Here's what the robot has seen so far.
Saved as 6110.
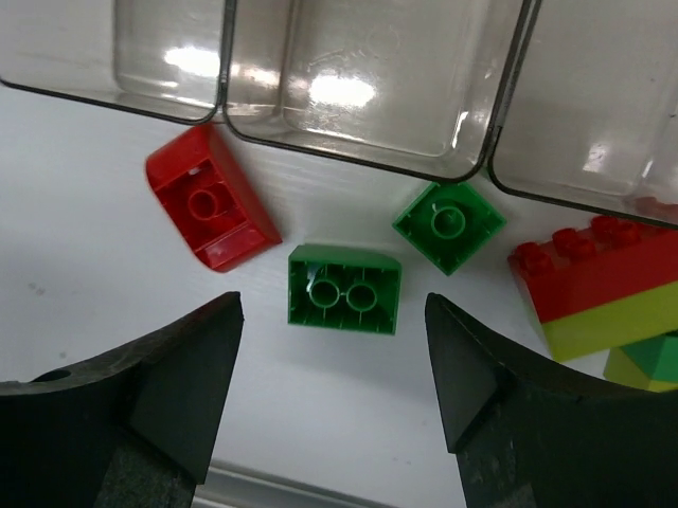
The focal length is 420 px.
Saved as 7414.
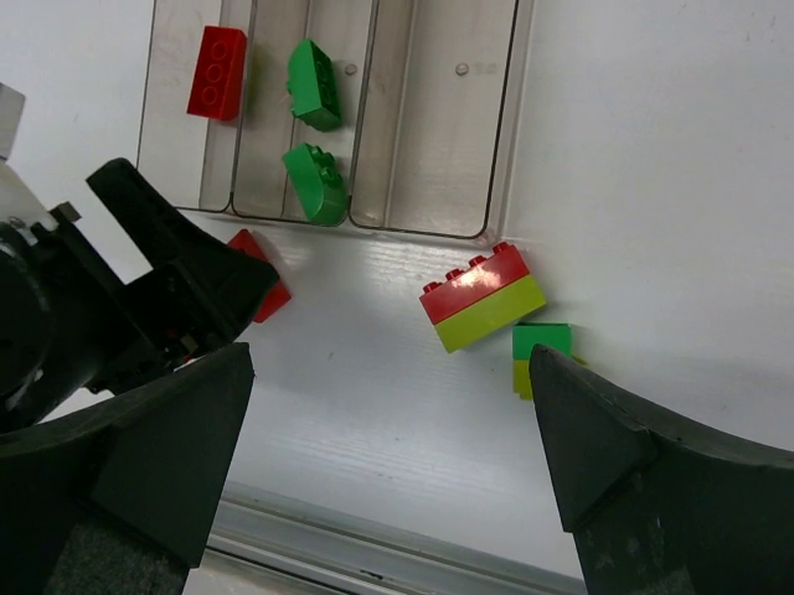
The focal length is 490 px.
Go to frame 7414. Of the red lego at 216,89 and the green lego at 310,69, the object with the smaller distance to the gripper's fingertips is the green lego.
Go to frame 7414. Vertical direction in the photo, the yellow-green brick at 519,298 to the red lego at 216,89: up.
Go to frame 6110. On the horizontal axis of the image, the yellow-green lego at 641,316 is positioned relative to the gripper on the right.
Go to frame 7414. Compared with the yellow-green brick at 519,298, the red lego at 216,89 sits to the left in the photo.
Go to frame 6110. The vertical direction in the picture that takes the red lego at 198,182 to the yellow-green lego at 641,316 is down.
